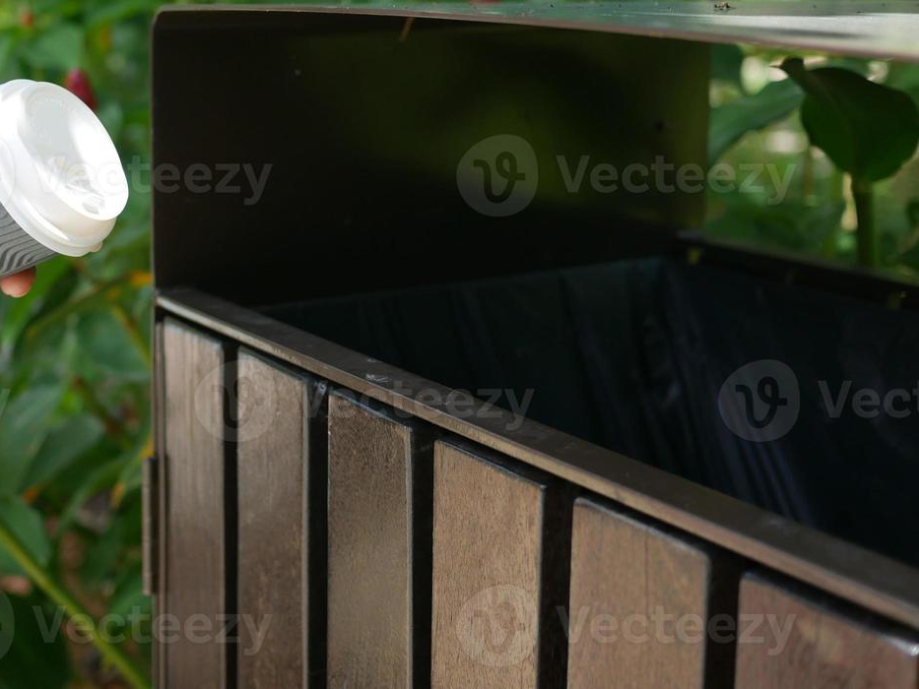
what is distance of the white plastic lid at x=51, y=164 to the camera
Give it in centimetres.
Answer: 86.6
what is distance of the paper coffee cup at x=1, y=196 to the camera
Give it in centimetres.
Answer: 84.8
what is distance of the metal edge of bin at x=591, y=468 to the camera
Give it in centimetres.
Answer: 78.0
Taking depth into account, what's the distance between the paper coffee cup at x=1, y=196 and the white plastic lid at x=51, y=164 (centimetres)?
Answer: 3.0
